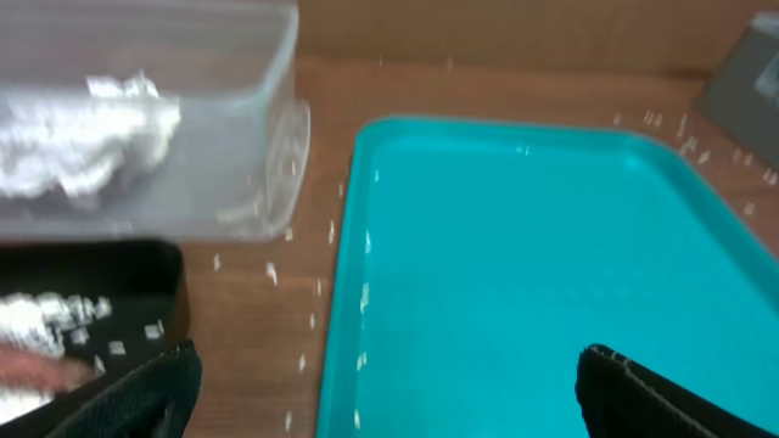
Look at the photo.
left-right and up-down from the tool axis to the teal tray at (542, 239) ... right: 4.5 in; down: 2.8 in
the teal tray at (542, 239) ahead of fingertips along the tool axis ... 7.4 in
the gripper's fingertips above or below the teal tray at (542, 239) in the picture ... below
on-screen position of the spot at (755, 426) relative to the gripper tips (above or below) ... below
